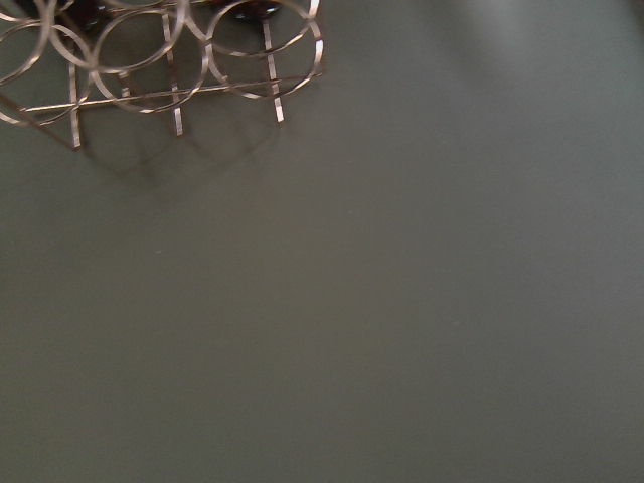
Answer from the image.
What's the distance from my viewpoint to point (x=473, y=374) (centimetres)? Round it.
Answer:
Approximately 39 cm.
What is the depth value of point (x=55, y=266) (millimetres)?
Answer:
Approximately 389 mm.
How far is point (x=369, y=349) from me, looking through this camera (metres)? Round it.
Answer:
Approximately 0.39 m.
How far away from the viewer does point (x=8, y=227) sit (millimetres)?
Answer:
Approximately 393 mm.
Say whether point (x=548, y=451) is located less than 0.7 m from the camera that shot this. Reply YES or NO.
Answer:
YES.
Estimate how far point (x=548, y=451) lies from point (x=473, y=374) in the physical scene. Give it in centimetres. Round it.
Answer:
Approximately 9 cm.
